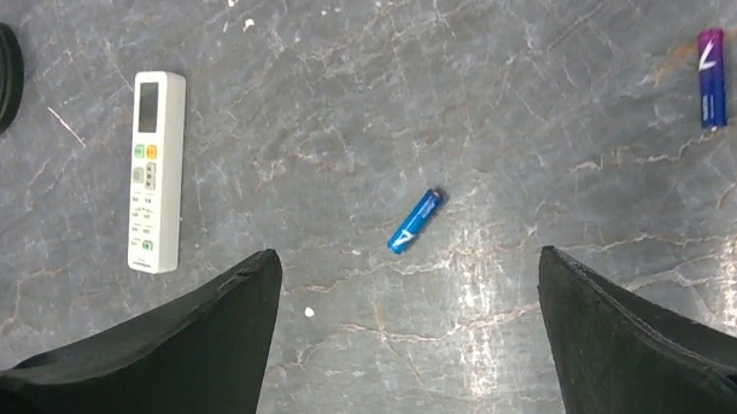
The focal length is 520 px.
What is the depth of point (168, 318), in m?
0.09
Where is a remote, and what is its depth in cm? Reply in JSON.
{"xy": [157, 138], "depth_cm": 38.1}
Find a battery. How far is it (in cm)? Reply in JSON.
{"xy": [431, 203], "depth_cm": 29.2}
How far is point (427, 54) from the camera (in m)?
0.30
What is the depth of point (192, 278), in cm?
39.3
